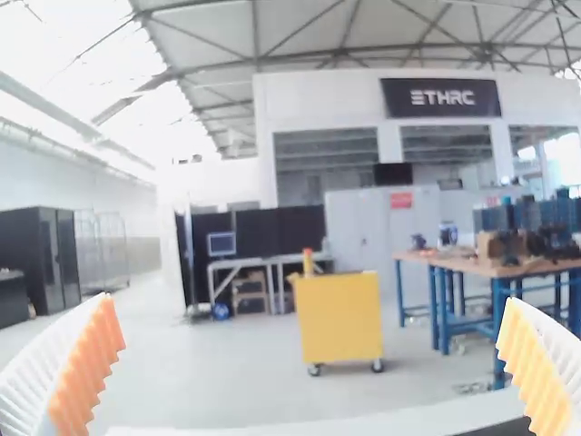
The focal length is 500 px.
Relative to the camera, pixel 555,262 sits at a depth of 10 ft.
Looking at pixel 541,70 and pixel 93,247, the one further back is pixel 93,247.
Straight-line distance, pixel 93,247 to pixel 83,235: 1 ft.
